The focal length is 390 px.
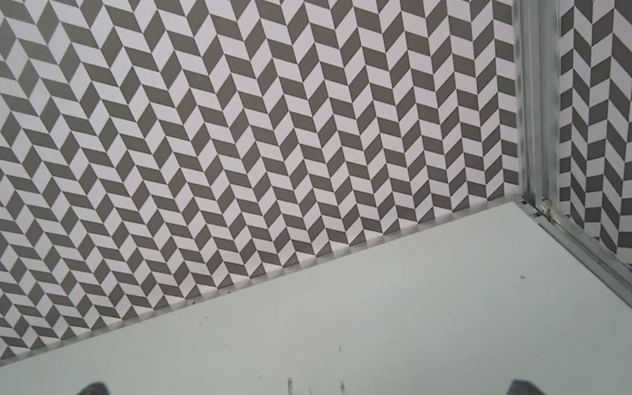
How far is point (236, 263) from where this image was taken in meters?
0.54

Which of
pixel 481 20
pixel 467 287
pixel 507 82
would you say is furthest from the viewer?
pixel 507 82

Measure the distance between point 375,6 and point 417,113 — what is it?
126 millimetres

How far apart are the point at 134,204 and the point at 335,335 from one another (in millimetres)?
292

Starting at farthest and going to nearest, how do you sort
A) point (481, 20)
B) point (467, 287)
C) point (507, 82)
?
point (507, 82), point (481, 20), point (467, 287)

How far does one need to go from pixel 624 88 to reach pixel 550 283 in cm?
18.8

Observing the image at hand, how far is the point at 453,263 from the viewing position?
0.43 m

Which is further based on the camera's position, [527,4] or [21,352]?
[21,352]

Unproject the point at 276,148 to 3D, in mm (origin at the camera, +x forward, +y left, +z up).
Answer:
(471, 47, 55)

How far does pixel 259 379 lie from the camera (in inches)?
15.09

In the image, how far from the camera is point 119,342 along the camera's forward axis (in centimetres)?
49.0

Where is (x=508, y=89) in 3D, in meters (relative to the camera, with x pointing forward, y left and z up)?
(0.467, -0.231, 0.123)

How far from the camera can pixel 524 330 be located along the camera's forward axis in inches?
13.37

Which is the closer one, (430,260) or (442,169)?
(430,260)

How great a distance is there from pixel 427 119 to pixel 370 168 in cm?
8.7

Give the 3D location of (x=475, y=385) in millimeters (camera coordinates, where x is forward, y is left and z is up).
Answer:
(313, -126, -140)

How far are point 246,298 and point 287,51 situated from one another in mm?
286

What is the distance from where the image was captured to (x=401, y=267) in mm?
452

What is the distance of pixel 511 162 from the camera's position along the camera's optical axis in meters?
0.50

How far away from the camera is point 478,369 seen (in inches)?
12.75

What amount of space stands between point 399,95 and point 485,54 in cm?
10.5

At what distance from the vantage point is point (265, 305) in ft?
1.52
